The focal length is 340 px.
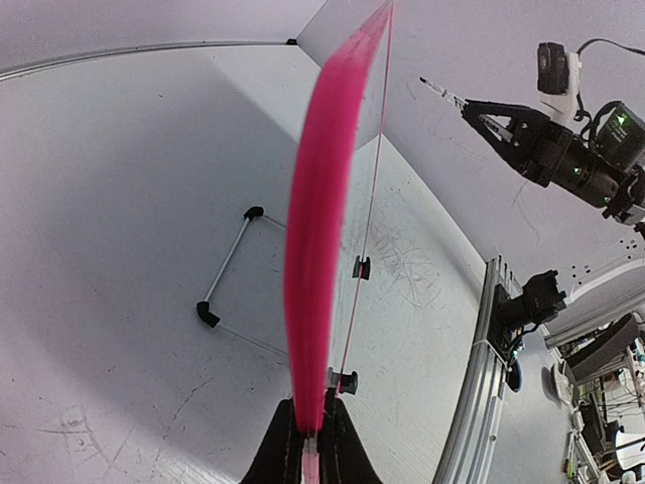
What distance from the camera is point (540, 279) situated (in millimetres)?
556

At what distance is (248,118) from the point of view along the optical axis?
0.483 m

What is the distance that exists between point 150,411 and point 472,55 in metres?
0.801

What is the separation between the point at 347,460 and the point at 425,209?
26.49 inches

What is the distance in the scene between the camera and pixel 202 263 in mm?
322

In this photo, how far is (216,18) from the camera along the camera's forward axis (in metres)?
0.519

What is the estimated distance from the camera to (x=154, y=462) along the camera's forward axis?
20.2 cm

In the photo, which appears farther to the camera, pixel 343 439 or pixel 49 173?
pixel 49 173

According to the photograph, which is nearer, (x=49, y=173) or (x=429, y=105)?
(x=49, y=173)

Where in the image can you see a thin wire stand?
(228, 260)

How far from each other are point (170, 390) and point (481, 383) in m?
0.473

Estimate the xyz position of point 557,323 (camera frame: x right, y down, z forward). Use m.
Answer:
(0.669, 0.239, 0.756)

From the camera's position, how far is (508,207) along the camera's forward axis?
2.312 ft

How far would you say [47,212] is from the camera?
24.3 centimetres

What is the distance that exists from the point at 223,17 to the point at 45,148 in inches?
16.61

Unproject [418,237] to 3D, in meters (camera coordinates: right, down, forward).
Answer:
(0.191, 0.003, 0.605)

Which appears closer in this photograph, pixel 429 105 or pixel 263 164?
pixel 263 164

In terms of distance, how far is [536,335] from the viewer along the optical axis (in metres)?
0.761
